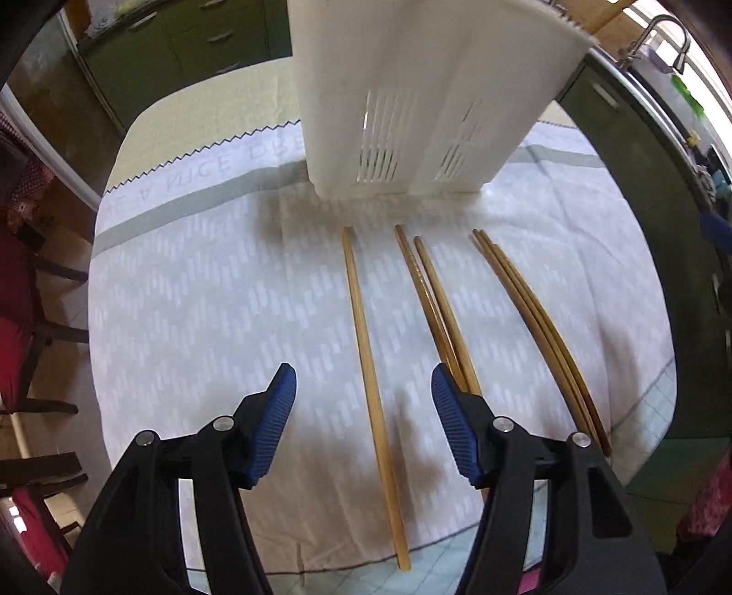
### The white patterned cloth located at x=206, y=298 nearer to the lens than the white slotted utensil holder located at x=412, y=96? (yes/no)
No.

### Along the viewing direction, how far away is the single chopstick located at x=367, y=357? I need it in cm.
16.4 centimetres.

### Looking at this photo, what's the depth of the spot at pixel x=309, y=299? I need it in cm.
17.0 centimetres.

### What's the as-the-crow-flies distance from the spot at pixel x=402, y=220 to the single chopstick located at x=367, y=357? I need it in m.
0.096 metres.

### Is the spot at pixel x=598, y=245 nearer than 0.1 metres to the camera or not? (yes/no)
No.

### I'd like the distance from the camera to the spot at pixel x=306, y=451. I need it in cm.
14.7 centimetres.

